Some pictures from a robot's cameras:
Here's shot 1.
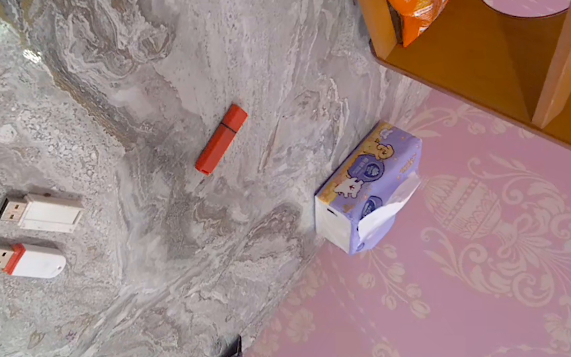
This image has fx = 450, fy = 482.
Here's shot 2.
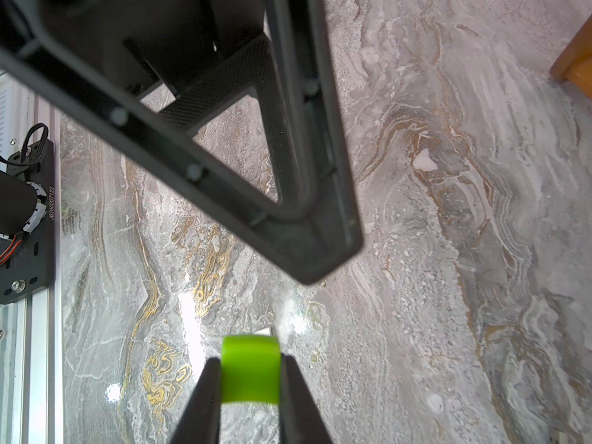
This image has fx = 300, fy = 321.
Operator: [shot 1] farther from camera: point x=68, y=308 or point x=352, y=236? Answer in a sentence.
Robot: Comparing point x=352, y=236 and point x=68, y=308, the more distant object is point x=352, y=236.
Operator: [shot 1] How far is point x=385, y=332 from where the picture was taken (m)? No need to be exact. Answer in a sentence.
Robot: Point x=385, y=332 is at a depth of 0.74 m.
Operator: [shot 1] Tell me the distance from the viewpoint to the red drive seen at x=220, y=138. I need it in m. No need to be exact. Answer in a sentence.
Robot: Looking through the camera, the red drive seen at x=220, y=138 is about 0.34 m away.
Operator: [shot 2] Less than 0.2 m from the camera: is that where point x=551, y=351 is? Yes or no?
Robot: no
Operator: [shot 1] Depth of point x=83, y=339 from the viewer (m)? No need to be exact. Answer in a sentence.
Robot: The depth of point x=83, y=339 is 0.34 m.
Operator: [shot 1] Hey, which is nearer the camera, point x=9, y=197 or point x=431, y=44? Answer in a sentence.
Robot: Measured from the camera, the closer of point x=9, y=197 and point x=431, y=44 is point x=9, y=197.
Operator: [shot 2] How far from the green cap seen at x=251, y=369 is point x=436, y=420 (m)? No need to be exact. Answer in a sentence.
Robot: The direct distance between point x=436, y=420 and the green cap seen at x=251, y=369 works out to 0.20 m.
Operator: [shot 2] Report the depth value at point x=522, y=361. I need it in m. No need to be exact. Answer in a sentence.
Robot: The camera depth at point x=522, y=361 is 0.24 m.
